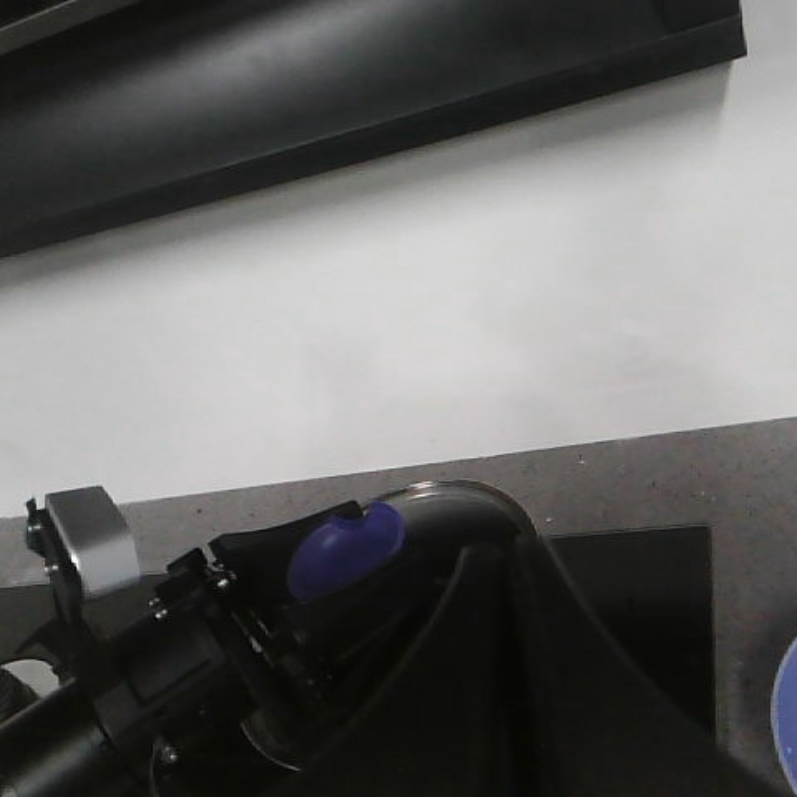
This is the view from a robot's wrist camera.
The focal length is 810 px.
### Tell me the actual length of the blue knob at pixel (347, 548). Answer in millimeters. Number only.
60

